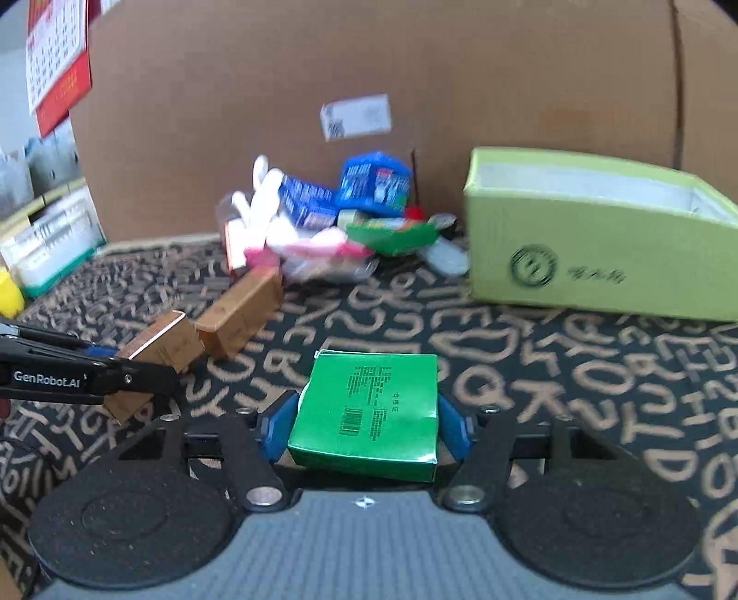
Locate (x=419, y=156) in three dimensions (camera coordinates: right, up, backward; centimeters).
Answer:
(6.3, 17.5, -35.4)

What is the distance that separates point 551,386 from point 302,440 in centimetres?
14.5

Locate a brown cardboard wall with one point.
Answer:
(369, 69)

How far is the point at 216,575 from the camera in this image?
0.04 metres

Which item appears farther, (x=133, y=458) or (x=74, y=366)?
(x=74, y=366)

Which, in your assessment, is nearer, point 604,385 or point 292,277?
point 604,385

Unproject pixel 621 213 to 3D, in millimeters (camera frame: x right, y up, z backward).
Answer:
(170, 65, -171)

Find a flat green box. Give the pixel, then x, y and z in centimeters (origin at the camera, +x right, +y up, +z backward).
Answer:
[369,411], at (0.2, -3.6, -12.0)

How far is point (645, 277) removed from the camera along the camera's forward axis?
18.8cm

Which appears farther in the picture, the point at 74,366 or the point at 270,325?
the point at 270,325

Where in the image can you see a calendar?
(55, 60)

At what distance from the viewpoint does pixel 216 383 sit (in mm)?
215

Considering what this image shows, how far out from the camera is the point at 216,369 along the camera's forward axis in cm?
22.7

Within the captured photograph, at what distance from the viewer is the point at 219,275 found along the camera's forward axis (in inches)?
13.87

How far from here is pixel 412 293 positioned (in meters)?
0.27

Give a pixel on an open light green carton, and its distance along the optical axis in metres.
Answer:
[595, 258], 0.198 metres

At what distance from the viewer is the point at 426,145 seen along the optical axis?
1.128ft

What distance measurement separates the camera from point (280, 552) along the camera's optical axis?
1.65 inches

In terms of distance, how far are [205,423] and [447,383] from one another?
5.61 inches

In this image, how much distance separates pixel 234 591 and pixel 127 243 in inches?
27.82

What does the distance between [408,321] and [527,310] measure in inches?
3.59
